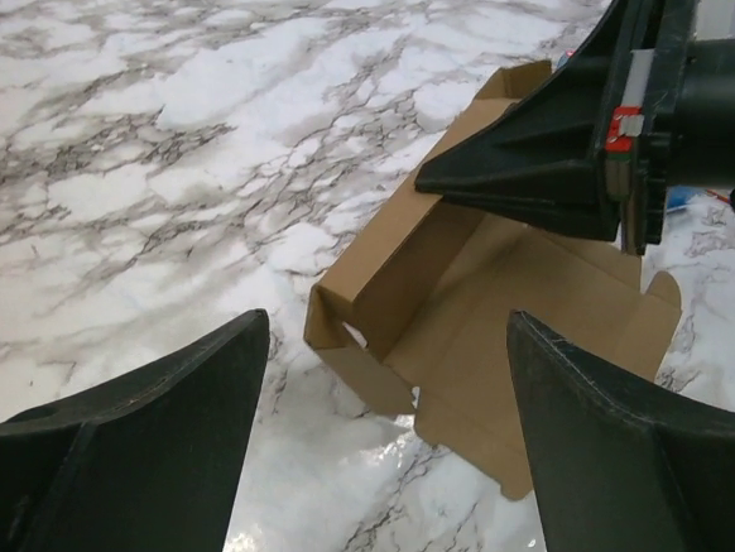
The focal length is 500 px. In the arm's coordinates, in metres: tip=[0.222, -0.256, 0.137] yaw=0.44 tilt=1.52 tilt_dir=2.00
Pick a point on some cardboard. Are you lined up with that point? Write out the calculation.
Cardboard: at (408, 312)
Spot straight below the gripper: (358, 446)
Gap right in the image ≈ 0.023 m
Gap up in the image ≈ 0.070 m
Image right, in the arm's axes = (cos(yaw), sin(yaw)) = (cos(0.44), sin(0.44)) = (0.905, 0.426)
Image up, in the arm's axes = (-sin(yaw), cos(yaw)) = (-0.426, 0.905)
Move = gap right × image right + gap up × image up = 0.023 × (0.905, 0.426) + 0.070 × (-0.426, 0.905) = (-0.009, 0.073) m
Target = tip + move = (0.222, -0.256) + (-0.009, 0.073) = (0.213, -0.183) m
Distance to move = √((-0.009)² + 0.073²) = 0.074 m
Lined up (within 0.02 m)? 0.074 ≥ 0.02, so no
